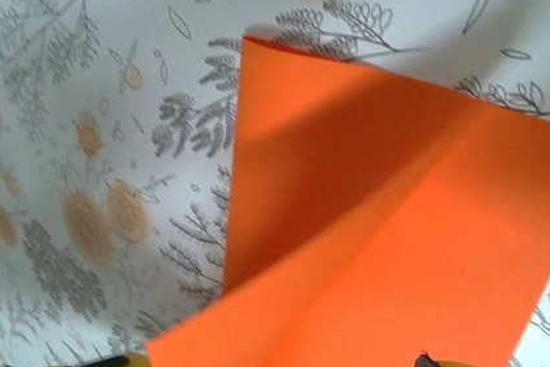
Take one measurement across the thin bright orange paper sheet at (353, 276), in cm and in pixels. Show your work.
Actual span ≈ 9.7 cm
Edges: (228, 236), (523, 330)
Apparent span = √((523 − 228)² + (330 − 236)²) = 310 px
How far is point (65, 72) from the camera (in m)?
0.224
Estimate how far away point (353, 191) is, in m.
0.143
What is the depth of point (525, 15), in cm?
10.4
